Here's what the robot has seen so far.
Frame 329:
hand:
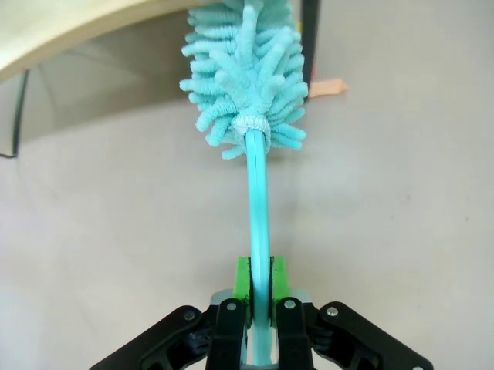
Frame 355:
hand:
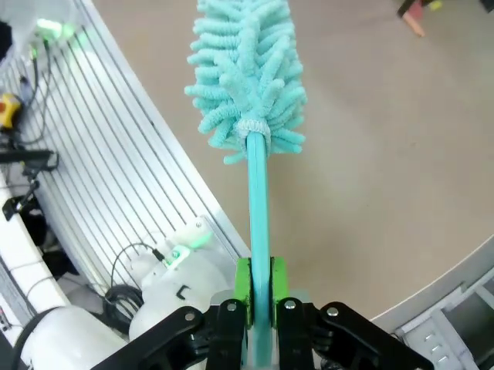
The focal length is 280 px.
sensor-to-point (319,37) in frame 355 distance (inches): 14
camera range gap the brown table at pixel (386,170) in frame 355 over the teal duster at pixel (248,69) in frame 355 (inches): 9
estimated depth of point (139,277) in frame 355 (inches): 24
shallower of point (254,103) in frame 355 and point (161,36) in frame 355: point (254,103) in frame 355
